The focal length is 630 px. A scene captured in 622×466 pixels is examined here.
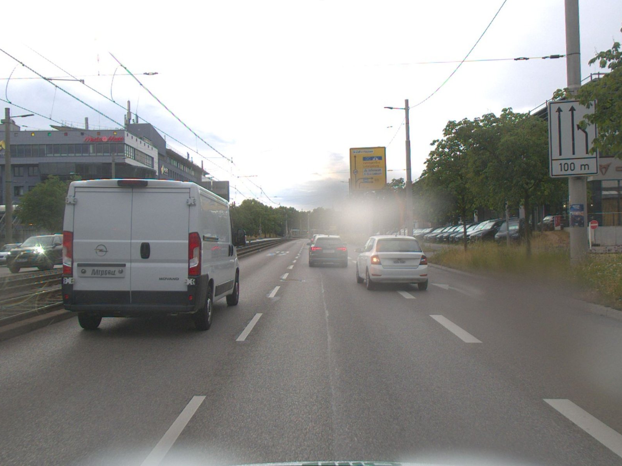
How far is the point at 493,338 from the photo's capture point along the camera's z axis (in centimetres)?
911

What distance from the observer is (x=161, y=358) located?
7.85 m

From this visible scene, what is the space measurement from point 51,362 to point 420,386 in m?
4.34

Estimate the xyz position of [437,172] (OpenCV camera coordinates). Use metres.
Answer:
(6.25, -2.86, 30.87)

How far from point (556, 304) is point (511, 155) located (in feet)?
24.8

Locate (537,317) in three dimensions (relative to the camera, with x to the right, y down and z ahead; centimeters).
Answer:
(416, 147, 1147)

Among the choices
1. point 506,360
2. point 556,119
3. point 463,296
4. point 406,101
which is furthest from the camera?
point 406,101

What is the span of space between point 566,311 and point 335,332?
208 inches

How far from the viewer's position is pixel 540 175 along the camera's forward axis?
768 inches

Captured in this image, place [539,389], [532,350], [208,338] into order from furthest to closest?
[208,338], [532,350], [539,389]

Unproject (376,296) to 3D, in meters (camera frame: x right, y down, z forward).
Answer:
(1.65, 1.51, 15.73)

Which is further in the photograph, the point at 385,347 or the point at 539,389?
the point at 385,347

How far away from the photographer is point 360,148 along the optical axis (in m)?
56.7

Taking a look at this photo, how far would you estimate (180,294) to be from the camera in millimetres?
8284

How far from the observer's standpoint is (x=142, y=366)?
7.31 m

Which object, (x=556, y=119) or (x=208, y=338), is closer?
(x=208, y=338)

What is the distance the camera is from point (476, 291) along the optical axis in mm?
16415

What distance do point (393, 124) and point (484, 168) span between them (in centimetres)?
3559

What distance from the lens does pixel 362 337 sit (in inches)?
368

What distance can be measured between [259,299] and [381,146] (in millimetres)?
43796

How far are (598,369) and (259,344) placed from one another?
4254 mm

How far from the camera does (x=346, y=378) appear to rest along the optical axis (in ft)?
22.0

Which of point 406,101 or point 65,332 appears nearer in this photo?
point 65,332
